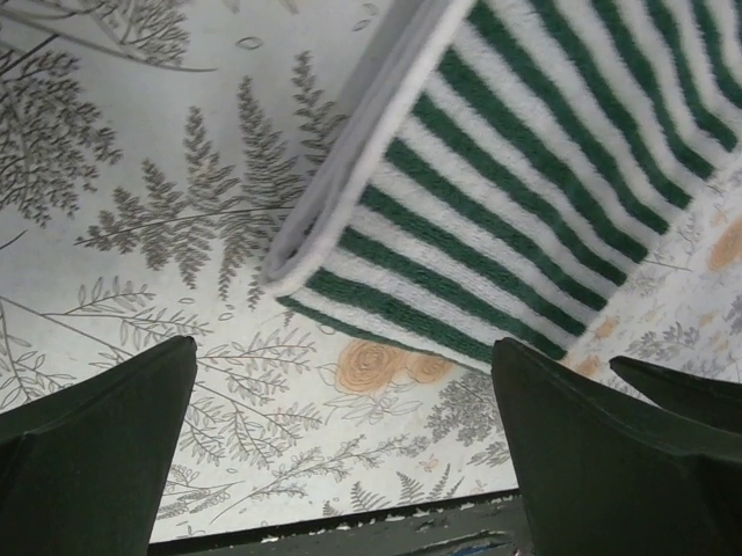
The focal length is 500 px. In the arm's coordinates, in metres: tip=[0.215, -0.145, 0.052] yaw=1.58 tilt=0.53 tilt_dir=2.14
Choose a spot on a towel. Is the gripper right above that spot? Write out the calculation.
Towel: pixel (552, 118)
Going straight down, the gripper lands at: (306, 298)
Error right in the image ≈ 0.103 m
Error up in the image ≈ 0.046 m
Image right, in the arm's axes = (cos(yaw), sin(yaw)) = (cos(1.58), sin(1.58)) = (-0.009, 1.000)
Image up, in the arm's axes = (-sin(yaw), cos(yaw)) = (-1.000, -0.009)
Move = error right · image right + error up · image up = 0.103 · (-0.009, 1.000) + 0.046 · (-1.000, -0.009) = (-0.047, 0.103) m
Goal = tip + move = (0.215, -0.145) + (-0.047, 0.103) = (0.168, -0.042) m
Length of the move = √((-0.047)² + 0.103²) = 0.113 m
Lined up (within 0.02 m)? 0.113 ≥ 0.02, so no
